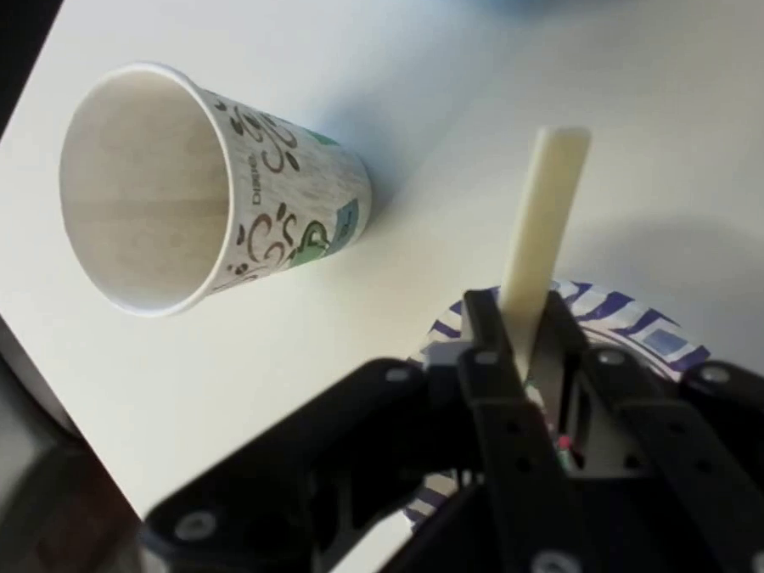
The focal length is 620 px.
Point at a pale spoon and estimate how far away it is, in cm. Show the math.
Pixel: (548, 207)
Edges: (511, 243), (557, 256)
Apparent span = √((557 − 511)² + (256 − 243)²) = 48 px
Real span ≈ 1.1 cm
Depth = focal length × real span / apparent span = 620 × 1.1 / 48 = 14.2 cm
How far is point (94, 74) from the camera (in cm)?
38.8
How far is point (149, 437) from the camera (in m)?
0.400
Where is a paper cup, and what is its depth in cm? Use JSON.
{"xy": [298, 191], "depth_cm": 24.0}
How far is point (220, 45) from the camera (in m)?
0.342
